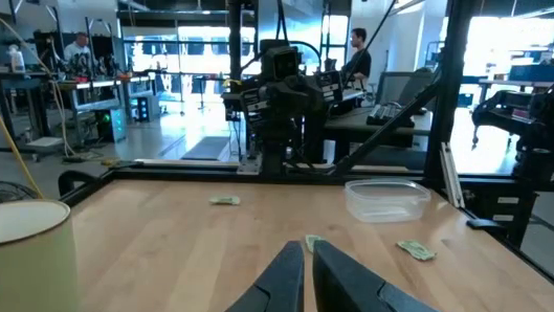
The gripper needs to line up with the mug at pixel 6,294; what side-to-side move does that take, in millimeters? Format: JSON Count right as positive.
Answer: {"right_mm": -231}
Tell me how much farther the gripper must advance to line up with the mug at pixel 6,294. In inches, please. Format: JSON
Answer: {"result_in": 5.3}
